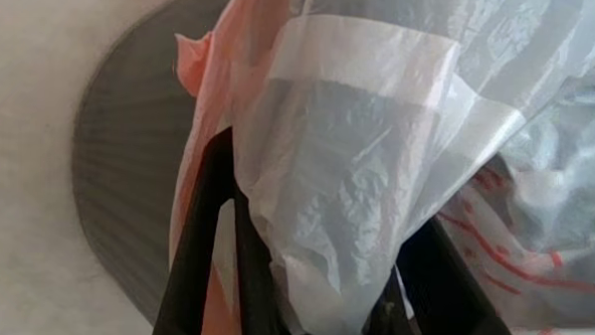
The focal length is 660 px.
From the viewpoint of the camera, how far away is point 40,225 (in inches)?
13.54

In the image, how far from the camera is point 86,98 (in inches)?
13.82

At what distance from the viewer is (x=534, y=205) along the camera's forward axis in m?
0.235

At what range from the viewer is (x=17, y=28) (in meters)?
0.346

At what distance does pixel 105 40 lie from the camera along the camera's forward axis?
0.365m

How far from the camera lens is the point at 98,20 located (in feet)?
1.202

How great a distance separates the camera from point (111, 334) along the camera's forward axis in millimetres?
362

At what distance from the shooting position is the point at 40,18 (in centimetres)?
35.2
